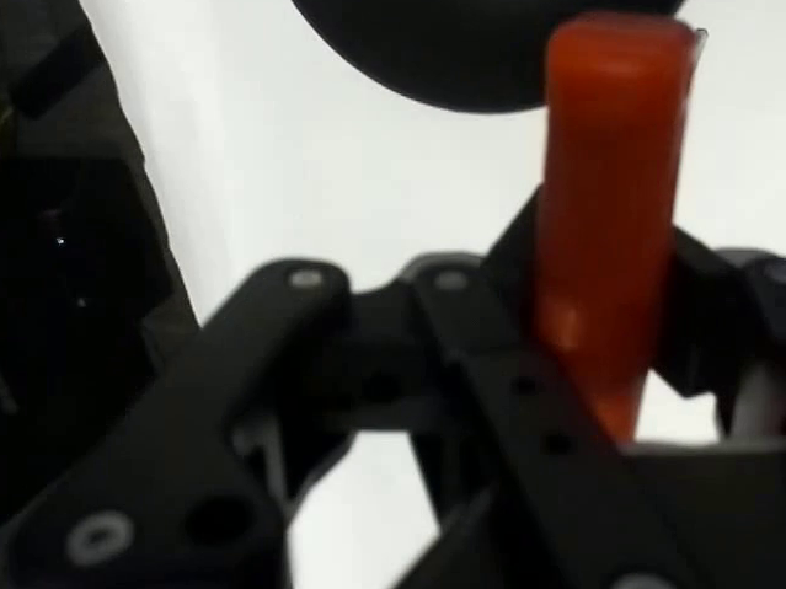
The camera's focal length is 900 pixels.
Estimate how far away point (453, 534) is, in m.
0.086
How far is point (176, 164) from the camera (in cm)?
53.6
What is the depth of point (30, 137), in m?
2.017
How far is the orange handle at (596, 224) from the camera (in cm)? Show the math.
Physical size: about 2.1 cm
Edges: (535, 217), (673, 234)
Apparent size = sqrt((673 - 535)^2 + (234 - 217)^2) = 139 px
Depth = focal length * physical size / apparent size = 900 * 2.1 / 139 = 13.6 cm
